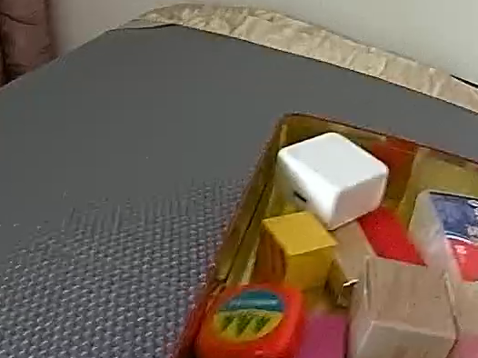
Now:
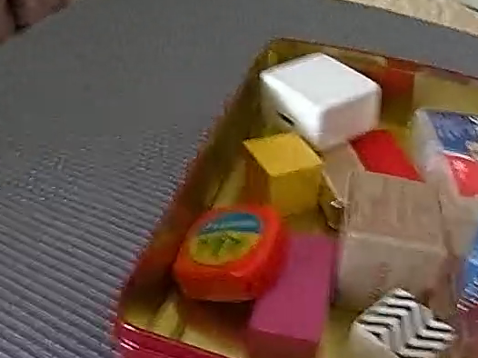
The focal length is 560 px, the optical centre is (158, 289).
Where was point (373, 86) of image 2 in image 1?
[383, 168]
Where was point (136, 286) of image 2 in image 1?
out of view
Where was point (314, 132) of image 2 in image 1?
[328, 212]
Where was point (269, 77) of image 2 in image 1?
[287, 156]
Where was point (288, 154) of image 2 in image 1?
[304, 232]
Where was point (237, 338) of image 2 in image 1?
out of view
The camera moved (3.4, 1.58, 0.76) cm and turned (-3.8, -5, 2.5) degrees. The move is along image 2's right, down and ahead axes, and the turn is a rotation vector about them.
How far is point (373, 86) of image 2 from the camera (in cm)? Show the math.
Same point in image 1: (383, 168)
Lens distortion: too large to triangulate
Estimated depth ≈ 27.1 cm
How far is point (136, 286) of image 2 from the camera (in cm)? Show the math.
Same point in image 1: out of view, so can't triangulate
Estimated depth ≈ 20.6 cm
